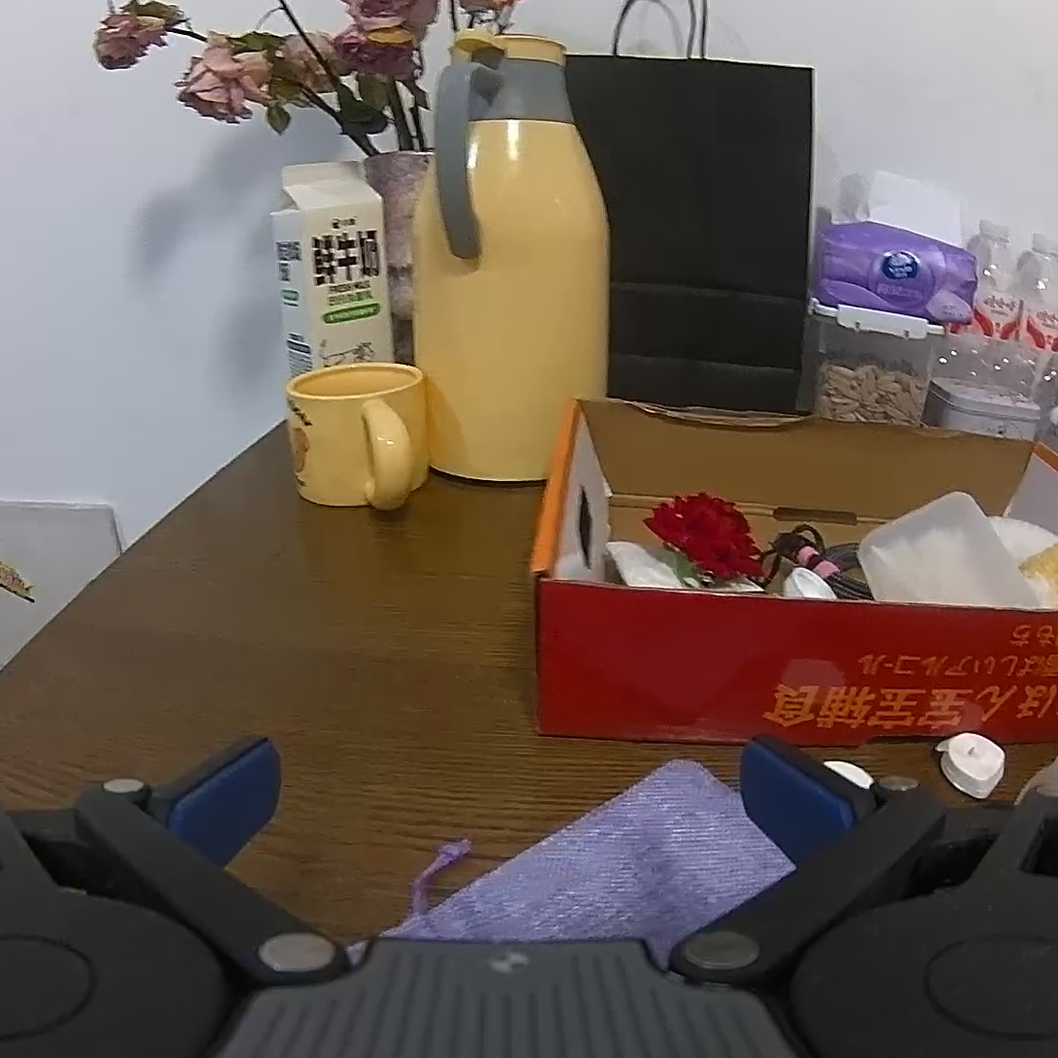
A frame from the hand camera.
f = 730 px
If the image were cropped to keep only x >= width / 2, would the box @ (336, 319) be cut out?
Yes.
Of left or right, which half of the picture contains the red flower @ (708, 529)?
Right.
